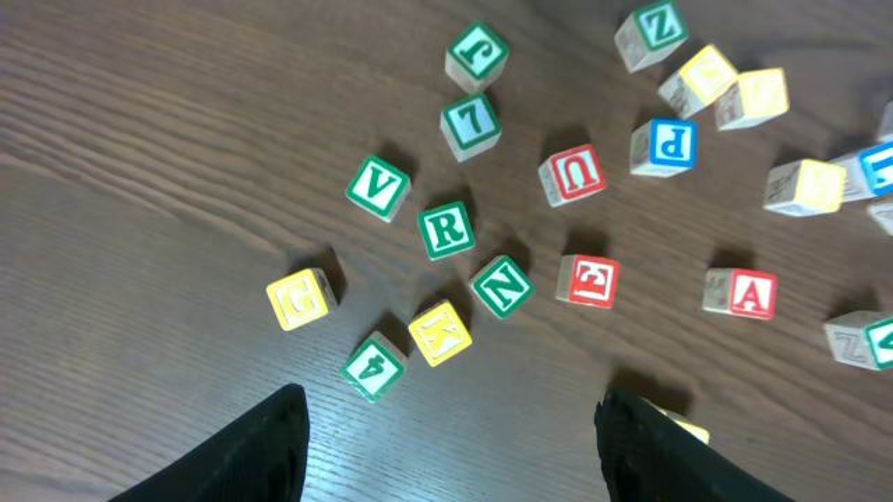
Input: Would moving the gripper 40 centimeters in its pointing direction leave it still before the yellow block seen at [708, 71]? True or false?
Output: False.
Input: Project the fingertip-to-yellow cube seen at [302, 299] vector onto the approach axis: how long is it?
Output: Approximately 16.5 centimeters.
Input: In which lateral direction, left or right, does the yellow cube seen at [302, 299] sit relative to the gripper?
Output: Left.
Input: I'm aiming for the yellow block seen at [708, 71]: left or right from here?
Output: Right.
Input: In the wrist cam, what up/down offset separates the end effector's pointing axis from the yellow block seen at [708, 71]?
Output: 4.8 centimeters up.
